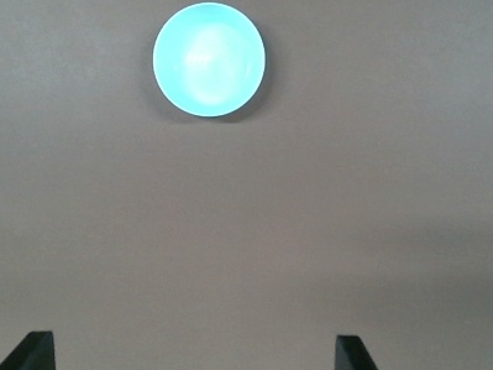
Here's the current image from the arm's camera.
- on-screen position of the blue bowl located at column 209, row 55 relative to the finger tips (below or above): above
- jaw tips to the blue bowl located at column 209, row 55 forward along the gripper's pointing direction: 40 centimeters
